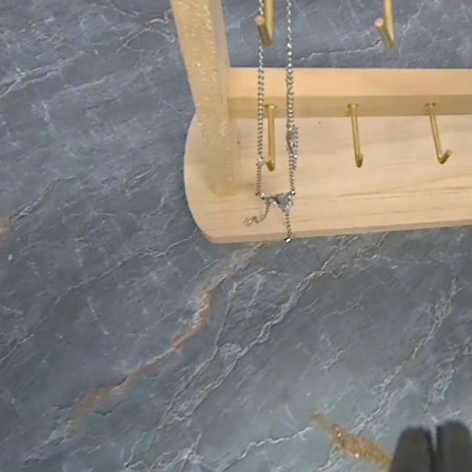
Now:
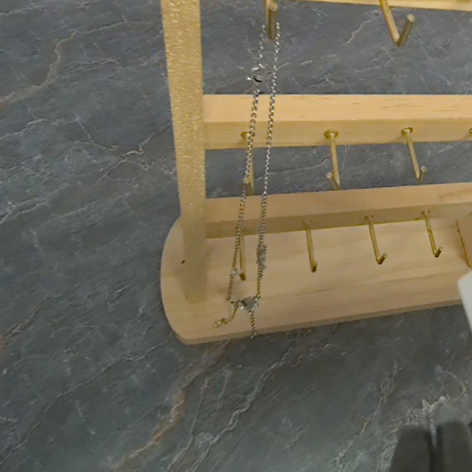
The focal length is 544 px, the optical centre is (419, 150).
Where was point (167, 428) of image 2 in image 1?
[189, 335]
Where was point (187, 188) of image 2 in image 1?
[190, 39]
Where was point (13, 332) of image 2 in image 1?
[20, 214]
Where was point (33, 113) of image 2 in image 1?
out of view
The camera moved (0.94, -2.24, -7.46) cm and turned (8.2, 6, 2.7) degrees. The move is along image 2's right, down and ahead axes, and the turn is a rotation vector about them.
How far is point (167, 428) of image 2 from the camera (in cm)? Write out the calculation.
In image 1: (189, 335)
Lens distortion: small, but non-square pixels can throw off triangulation
Depth by eye ≈ 33.1 cm
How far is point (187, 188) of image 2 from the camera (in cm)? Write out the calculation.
In image 1: (190, 39)
Lens distortion: small, but non-square pixels can throw off triangulation
Depth by eye ≈ 26.2 cm
